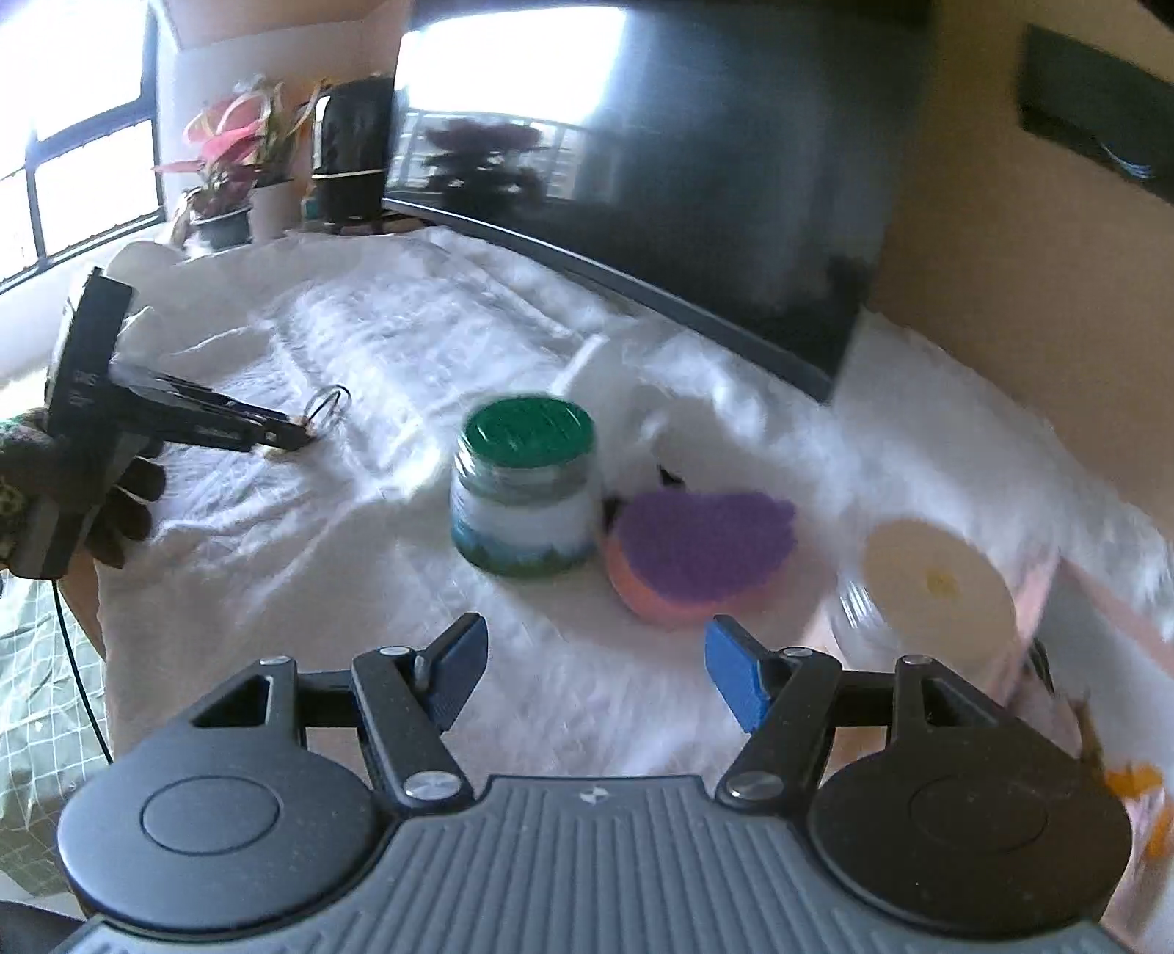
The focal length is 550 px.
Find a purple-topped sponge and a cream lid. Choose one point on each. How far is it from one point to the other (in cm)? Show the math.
Purple-topped sponge: at (698, 558), depth: about 27.8 cm
Cream lid: at (936, 580), depth: about 18.0 cm
Gap across the image: about 7.9 cm
Depth gap = 27.8 - 18.0 = 9.8 cm
Straight-line distance = sqrt(gap across the image^2 + depth gap^2) = sqrt(7.9^2 + 9.8^2) = 12.6 cm
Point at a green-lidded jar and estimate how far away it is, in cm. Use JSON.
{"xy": [525, 485], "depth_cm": 25.6}
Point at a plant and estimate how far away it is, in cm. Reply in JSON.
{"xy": [235, 155], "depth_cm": 58.6}
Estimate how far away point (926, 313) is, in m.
0.36
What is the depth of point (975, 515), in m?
0.30
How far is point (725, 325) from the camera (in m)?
0.36
